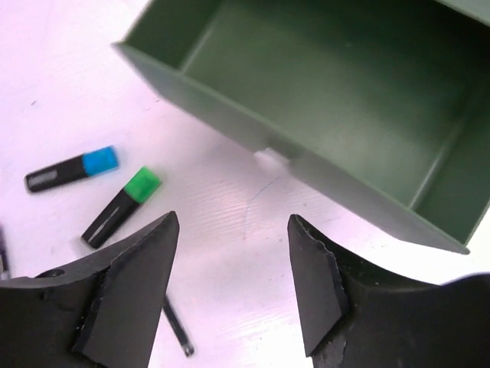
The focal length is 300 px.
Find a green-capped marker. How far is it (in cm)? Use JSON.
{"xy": [143, 184], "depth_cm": 32.6}
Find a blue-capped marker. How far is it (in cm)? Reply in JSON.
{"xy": [89, 164], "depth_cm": 33.1}
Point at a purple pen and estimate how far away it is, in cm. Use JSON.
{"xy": [4, 262], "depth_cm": 33.3}
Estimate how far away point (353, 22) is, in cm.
19.8
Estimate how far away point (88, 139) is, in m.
0.352
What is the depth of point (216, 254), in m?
0.331
